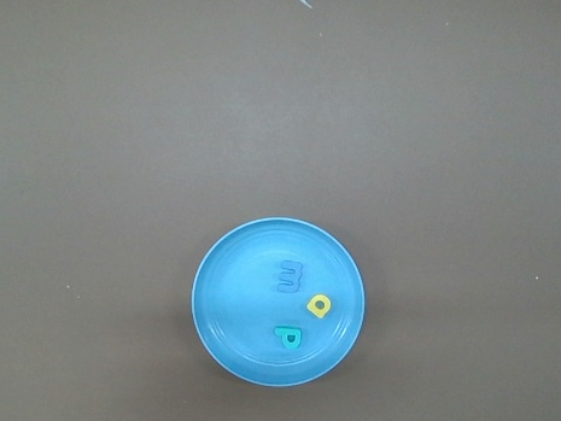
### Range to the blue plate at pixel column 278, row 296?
55.4 centimetres.

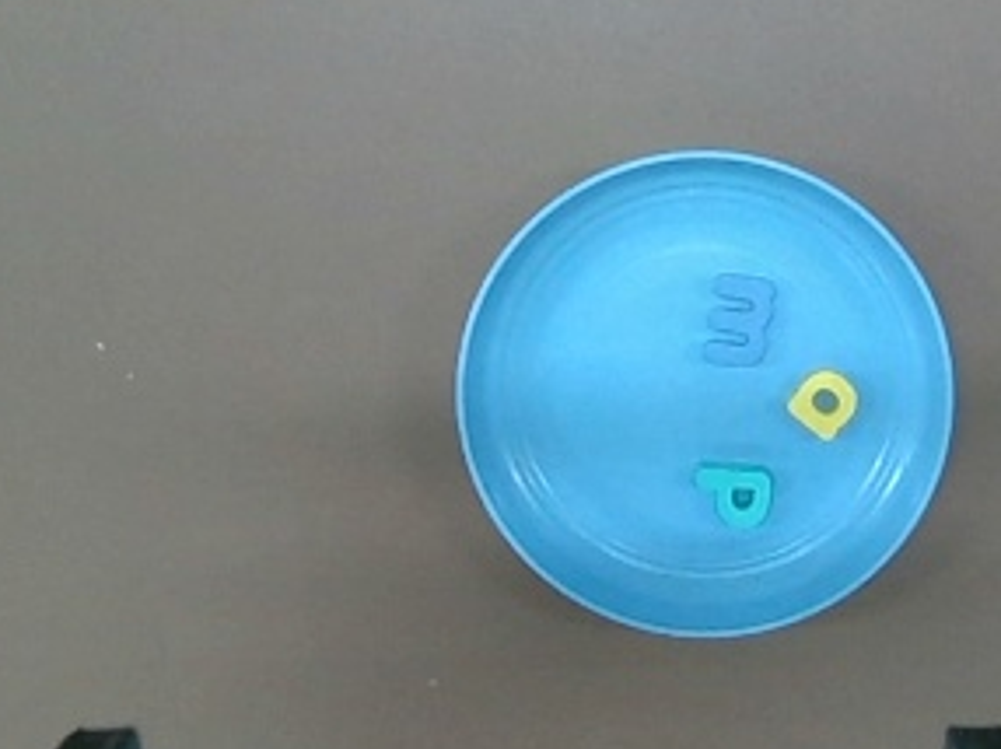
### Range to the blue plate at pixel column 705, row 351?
55.7 centimetres.

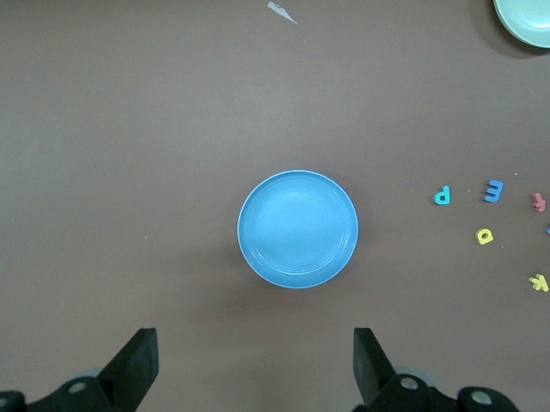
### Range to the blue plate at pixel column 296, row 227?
56.4 centimetres.

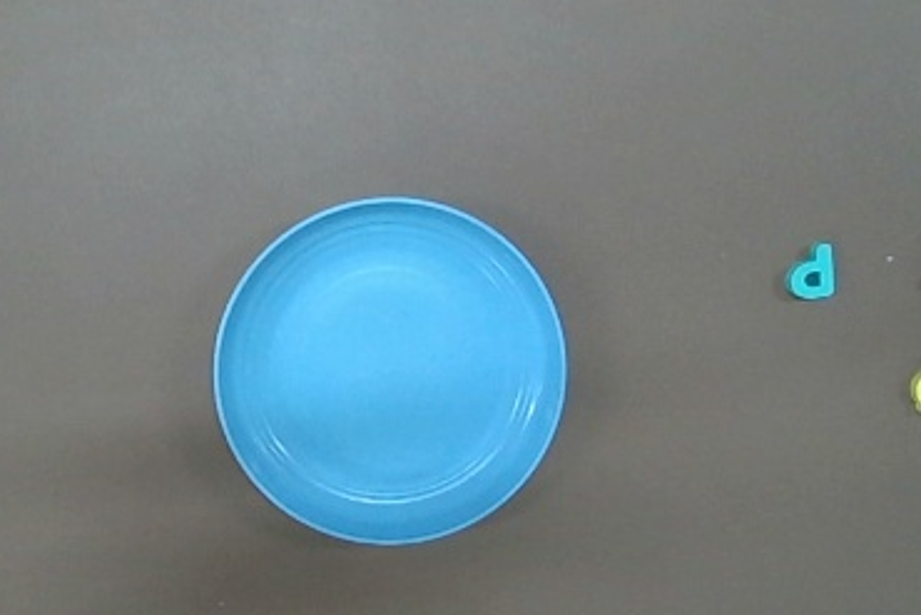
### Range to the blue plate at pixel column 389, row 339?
55.8 centimetres.

